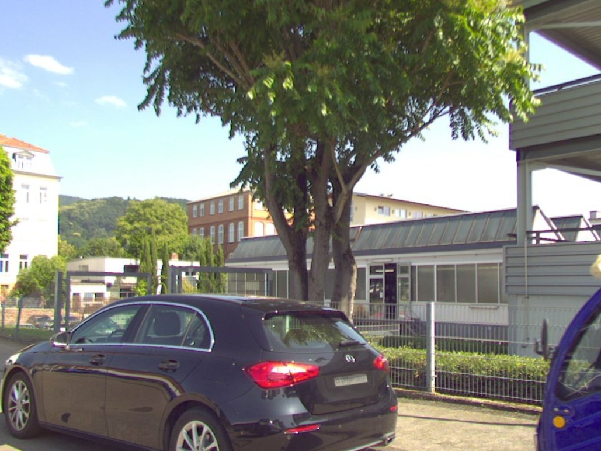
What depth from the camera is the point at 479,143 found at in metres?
10.7

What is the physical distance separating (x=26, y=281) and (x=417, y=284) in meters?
45.8

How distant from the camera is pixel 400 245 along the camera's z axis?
34.4 m

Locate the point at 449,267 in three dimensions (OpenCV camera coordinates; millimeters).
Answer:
(7857, 2188, 30471)

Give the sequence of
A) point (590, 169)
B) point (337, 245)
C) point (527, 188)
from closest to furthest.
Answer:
1. point (337, 245)
2. point (527, 188)
3. point (590, 169)

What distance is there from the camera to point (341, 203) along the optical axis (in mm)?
12161

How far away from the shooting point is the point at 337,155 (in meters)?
9.97

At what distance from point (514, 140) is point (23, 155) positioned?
64389 millimetres

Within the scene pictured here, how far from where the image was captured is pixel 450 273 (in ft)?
99.9

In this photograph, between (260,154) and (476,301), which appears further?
(476,301)

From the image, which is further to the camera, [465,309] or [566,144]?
[465,309]

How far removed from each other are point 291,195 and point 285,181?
43 cm

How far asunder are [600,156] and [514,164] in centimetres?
178

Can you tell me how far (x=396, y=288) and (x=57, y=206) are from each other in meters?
47.1

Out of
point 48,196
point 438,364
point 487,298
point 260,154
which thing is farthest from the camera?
point 48,196

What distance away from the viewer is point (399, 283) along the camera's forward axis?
32977mm

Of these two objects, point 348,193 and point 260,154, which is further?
point 348,193

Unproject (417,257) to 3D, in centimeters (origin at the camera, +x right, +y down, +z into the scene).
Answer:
(646, 174, 3200)

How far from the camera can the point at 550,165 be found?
40.7ft

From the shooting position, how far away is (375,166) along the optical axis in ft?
33.9

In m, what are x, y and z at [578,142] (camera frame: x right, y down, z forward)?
(5.68, -1.63, 11.95)

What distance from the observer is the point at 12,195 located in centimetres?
1897

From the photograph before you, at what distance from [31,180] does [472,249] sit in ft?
170
